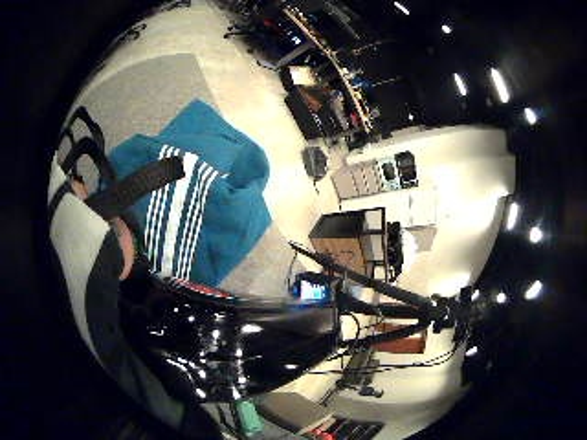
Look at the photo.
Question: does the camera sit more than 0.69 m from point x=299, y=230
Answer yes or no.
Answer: Yes.

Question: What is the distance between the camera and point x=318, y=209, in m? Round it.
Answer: Around 1.5 m.

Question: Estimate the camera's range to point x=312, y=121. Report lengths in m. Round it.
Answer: Around 1.3 m.

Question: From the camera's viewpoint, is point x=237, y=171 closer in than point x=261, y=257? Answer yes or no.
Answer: Yes.

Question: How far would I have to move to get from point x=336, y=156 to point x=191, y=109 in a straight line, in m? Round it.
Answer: Around 2.2 m.

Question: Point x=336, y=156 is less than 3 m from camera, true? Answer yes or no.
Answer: Yes.

